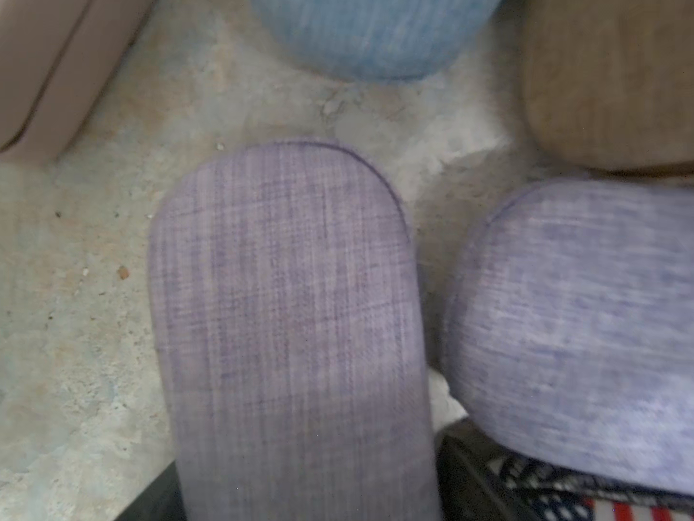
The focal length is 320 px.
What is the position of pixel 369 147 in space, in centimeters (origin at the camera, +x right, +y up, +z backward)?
(0.6, 2.9, -9.1)

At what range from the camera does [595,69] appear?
7.1 centimetres

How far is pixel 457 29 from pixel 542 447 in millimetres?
87

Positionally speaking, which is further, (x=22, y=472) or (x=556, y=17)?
(x=22, y=472)

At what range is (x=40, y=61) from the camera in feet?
0.236

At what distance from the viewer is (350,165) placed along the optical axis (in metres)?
0.069

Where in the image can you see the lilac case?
(289, 324)

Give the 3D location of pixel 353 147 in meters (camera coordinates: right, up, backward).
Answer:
(0.001, 0.029, -0.090)

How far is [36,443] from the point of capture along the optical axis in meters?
0.099

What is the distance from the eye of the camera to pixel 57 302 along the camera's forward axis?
0.308 feet

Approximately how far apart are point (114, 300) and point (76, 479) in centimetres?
6.4

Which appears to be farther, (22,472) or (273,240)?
(22,472)

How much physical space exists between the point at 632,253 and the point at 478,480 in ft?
0.187

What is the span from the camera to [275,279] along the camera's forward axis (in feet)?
0.215

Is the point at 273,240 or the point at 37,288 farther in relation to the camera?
the point at 37,288

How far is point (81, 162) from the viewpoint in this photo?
3.49 inches

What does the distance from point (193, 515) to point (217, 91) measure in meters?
0.097

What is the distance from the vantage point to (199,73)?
0.087 m
